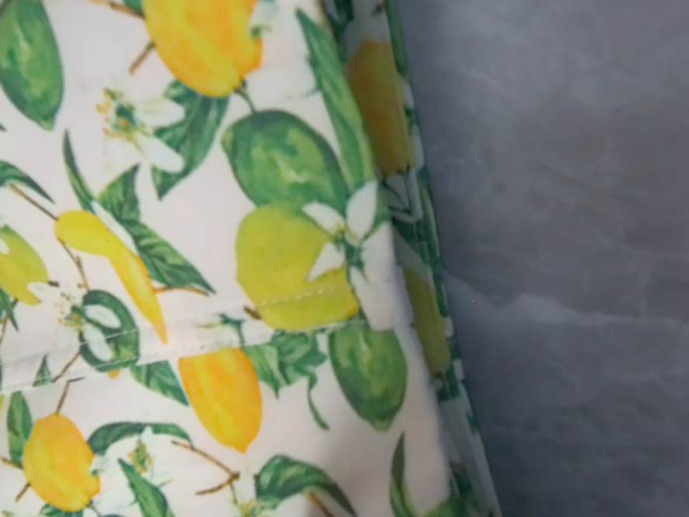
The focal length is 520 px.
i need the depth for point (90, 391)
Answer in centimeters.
12.4 centimeters
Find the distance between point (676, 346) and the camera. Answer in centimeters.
8.0 centimeters
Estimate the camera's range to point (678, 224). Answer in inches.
3.1 inches
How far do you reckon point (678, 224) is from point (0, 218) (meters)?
0.135 meters
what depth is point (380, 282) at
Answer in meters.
0.082 meters
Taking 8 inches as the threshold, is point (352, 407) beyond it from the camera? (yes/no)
No
